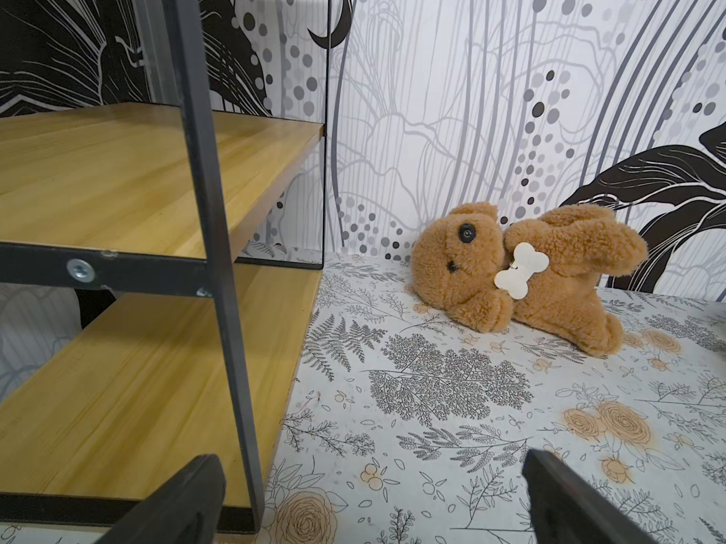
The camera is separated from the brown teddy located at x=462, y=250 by 33.9 cm.
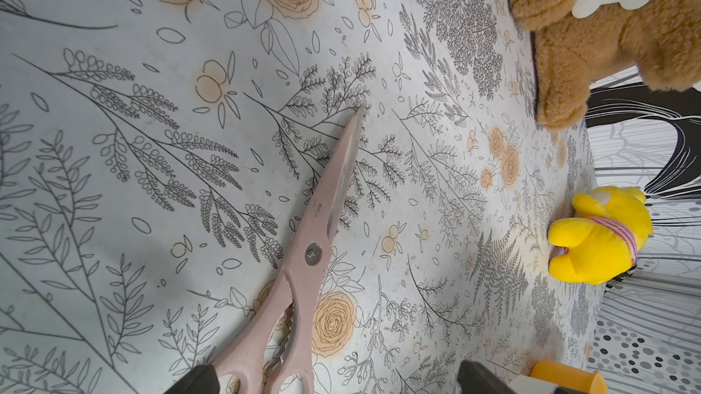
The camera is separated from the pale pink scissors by 14.1 cm.
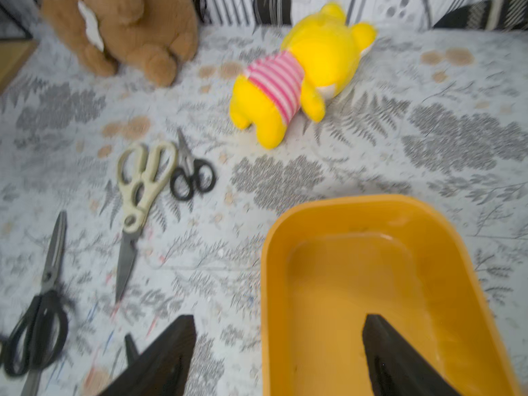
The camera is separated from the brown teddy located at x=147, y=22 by 34.0 cm.
